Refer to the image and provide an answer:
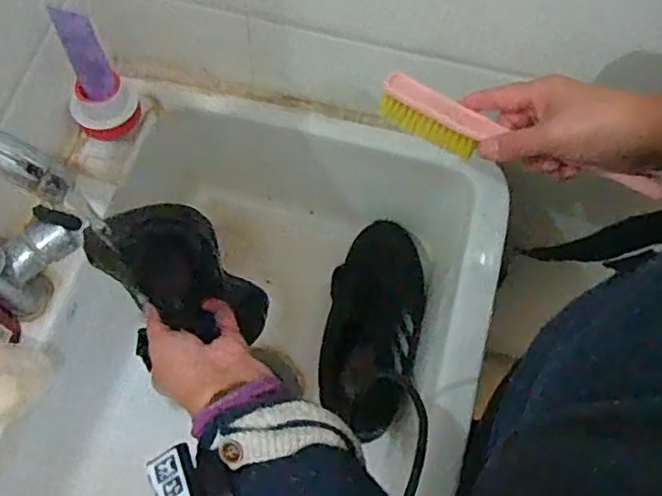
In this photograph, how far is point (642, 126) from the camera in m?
0.440

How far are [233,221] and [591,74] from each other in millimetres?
450

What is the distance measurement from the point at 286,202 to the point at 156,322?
345mm

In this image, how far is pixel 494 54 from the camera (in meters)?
0.577

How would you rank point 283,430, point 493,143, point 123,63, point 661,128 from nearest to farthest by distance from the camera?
point 283,430
point 661,128
point 493,143
point 123,63

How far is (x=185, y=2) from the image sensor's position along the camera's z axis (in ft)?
1.974

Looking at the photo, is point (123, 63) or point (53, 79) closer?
point (53, 79)

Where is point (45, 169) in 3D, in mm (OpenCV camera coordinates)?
(-157, -43, 335)

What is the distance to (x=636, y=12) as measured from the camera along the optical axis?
1.671 ft

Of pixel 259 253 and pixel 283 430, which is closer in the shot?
pixel 283 430

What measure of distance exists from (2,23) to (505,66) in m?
0.483

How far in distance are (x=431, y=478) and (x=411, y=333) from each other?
0.677 ft

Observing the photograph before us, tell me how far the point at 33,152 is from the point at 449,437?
0.405 m

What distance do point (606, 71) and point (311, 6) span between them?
264 millimetres

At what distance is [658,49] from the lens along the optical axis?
52.7 centimetres

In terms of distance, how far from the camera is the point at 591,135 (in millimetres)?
454

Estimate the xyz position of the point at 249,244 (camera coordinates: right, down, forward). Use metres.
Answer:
(-0.107, -0.005, 0.809)

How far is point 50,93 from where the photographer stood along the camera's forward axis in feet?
2.129

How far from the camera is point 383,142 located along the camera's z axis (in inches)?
27.06

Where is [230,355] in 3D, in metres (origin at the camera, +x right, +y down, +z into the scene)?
(-0.076, 0.080, 0.466)

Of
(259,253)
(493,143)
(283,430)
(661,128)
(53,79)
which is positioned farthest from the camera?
(259,253)

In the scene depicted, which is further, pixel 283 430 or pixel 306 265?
pixel 306 265

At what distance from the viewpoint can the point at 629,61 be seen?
0.543 meters
